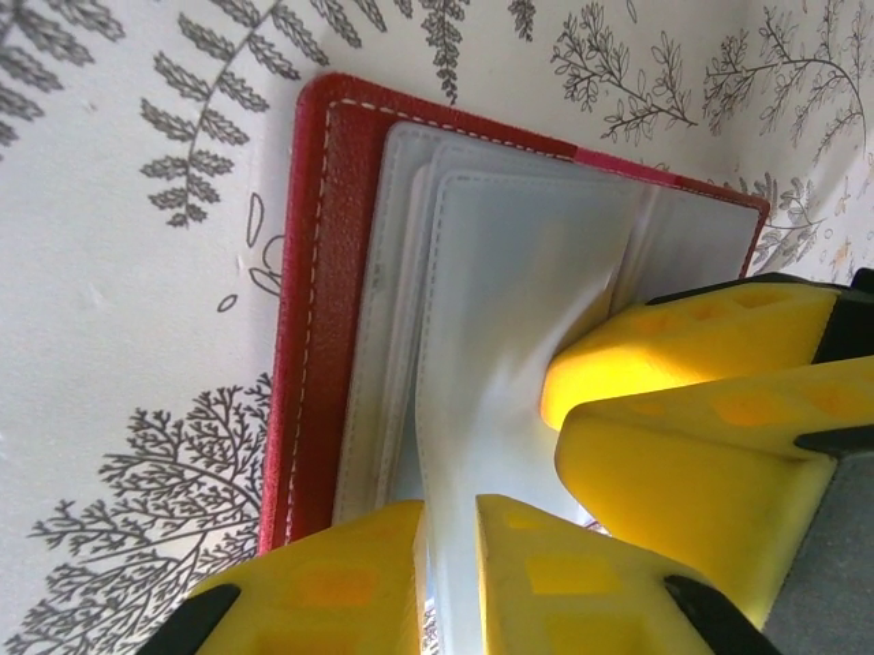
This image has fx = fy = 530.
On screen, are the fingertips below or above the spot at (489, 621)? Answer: above
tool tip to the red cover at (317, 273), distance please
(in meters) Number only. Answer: 0.050
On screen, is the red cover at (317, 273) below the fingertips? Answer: no
